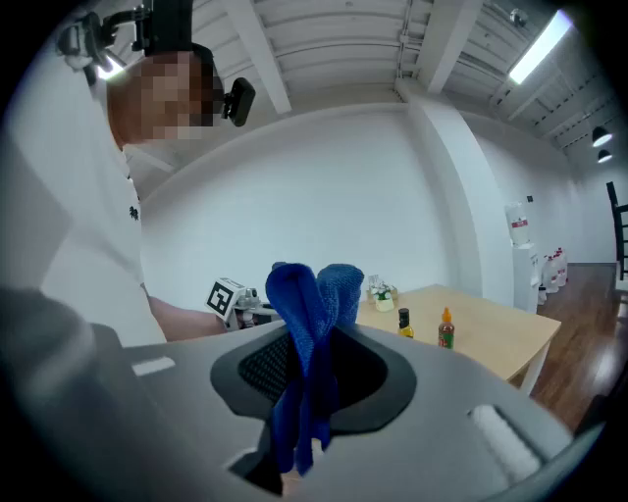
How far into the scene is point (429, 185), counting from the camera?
Maybe 107.9 cm.

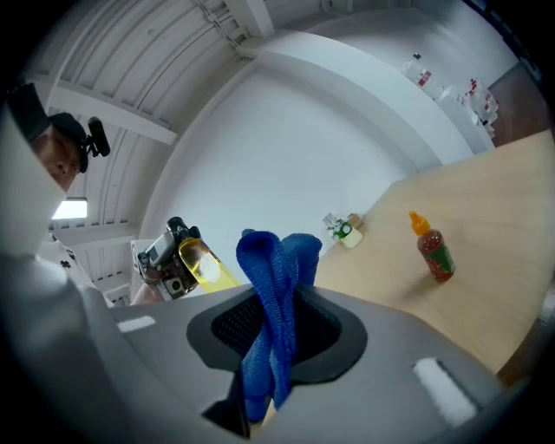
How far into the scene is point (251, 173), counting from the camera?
Maybe 102.9 cm.

